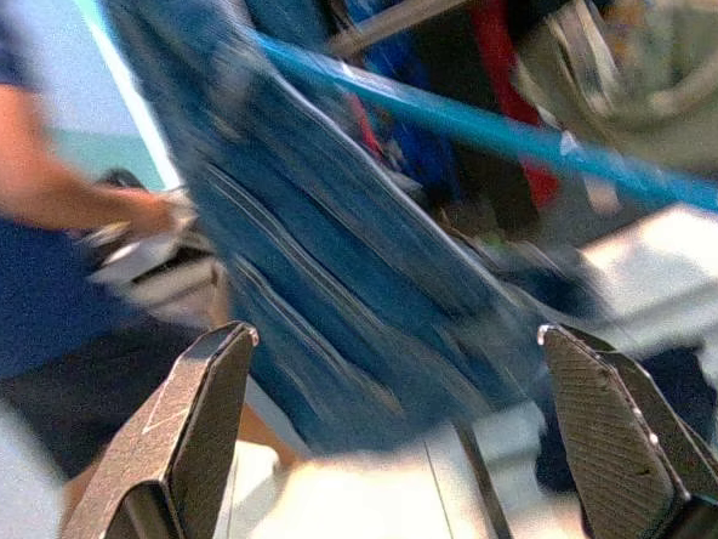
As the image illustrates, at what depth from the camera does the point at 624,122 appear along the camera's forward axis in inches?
24.82

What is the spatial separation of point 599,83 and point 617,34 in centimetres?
5.7

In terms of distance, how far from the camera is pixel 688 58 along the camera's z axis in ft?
1.85

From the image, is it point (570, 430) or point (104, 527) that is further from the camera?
point (570, 430)

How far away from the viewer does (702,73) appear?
553 millimetres

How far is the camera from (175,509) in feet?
0.22

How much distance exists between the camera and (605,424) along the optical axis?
8.2 centimetres

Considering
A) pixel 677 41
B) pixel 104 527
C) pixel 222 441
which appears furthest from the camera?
pixel 677 41

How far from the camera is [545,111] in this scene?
693 mm

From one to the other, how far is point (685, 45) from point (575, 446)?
0.65 meters

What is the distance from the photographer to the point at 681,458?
66 millimetres

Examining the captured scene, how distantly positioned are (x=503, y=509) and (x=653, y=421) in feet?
3.20

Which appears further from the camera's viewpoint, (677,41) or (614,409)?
(677,41)

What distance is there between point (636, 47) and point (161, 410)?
687 millimetres

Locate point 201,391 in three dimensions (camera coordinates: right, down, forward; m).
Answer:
(-0.026, 0.020, 0.081)

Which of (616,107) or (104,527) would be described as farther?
(616,107)

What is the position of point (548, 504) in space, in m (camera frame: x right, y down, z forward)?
(0.345, 0.427, 0.880)

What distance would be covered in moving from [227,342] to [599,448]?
68mm

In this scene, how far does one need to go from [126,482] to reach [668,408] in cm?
7.9

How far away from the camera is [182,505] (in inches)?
2.77

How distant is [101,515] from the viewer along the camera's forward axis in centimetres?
6.1

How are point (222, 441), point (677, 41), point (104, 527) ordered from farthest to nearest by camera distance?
point (677, 41)
point (222, 441)
point (104, 527)

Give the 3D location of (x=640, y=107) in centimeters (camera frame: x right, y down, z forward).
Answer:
(35.2, -20.2, 60.7)
